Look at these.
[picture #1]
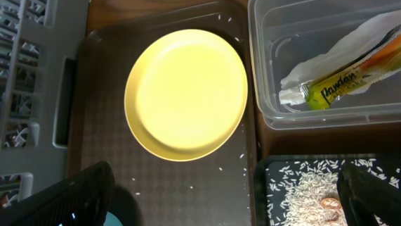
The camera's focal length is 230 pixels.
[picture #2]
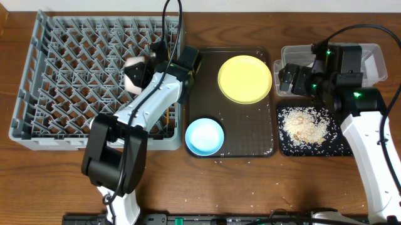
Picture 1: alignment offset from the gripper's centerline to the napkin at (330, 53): right by 0.12 m, up by 0.01 m
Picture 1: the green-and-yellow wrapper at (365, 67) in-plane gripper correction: right by 0.15 m, up by 0.00 m
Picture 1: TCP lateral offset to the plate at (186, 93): left by 0.05 m
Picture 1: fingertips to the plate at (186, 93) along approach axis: 0.23 m
